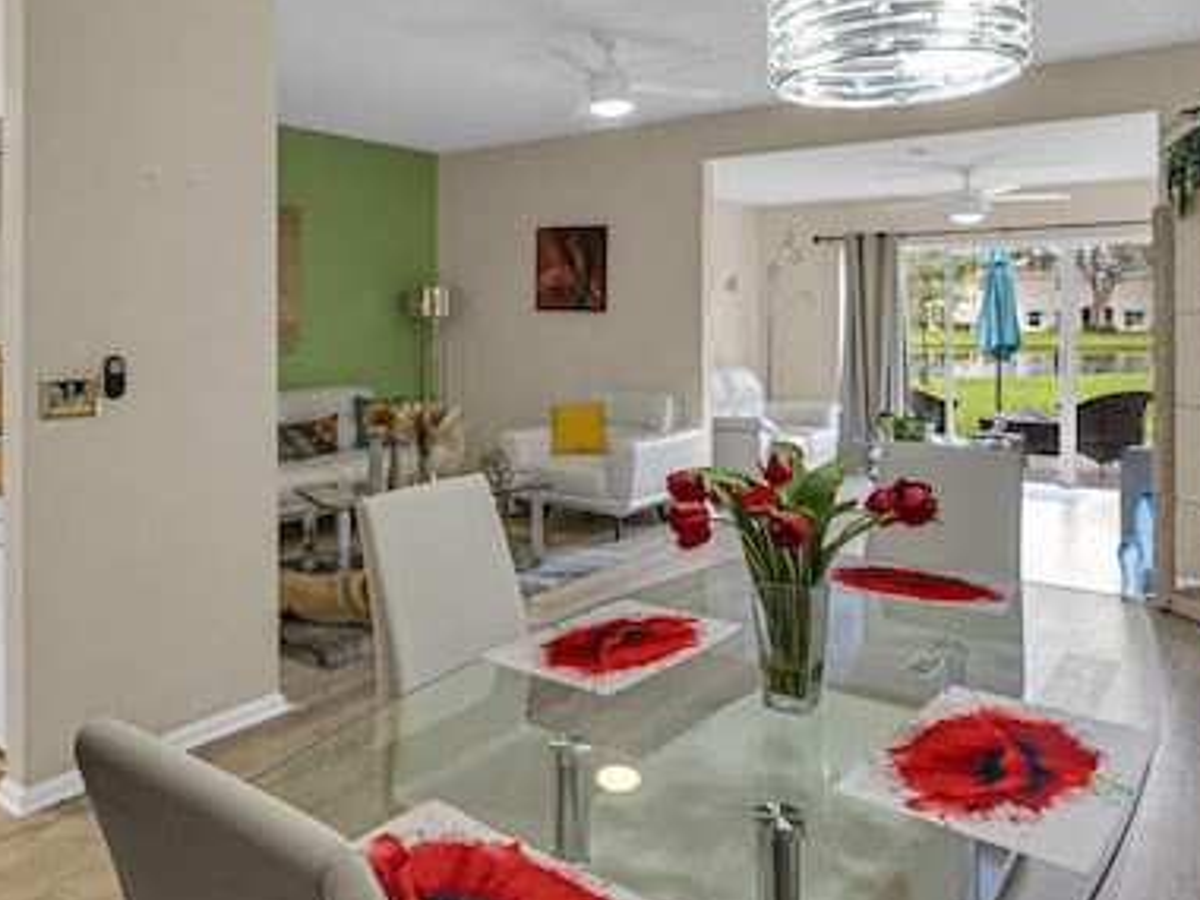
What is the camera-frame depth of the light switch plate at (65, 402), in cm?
273.6
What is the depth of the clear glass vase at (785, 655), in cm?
169.1
